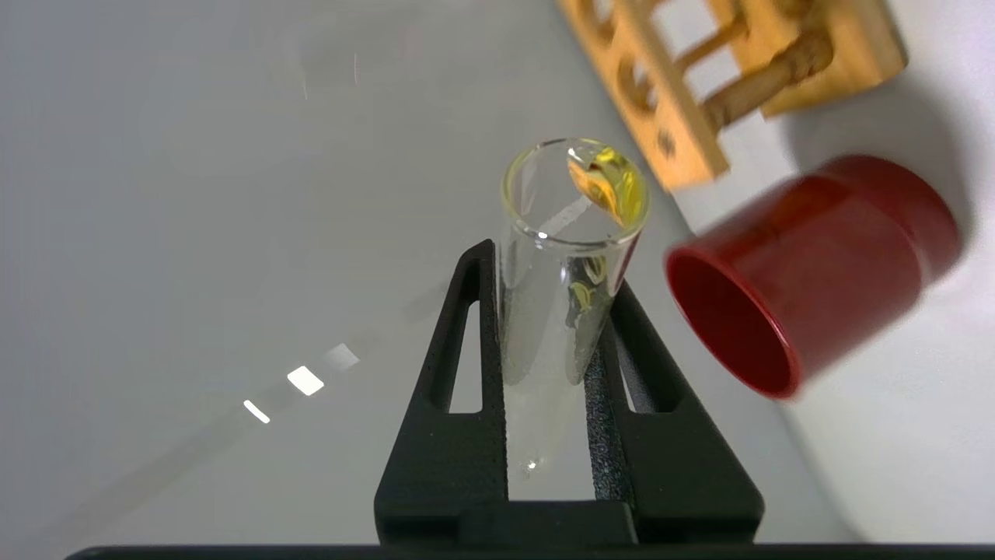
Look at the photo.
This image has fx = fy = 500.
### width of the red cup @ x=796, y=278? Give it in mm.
About 69 mm, judging by the image.

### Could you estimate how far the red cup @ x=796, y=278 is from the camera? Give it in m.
0.188 m.

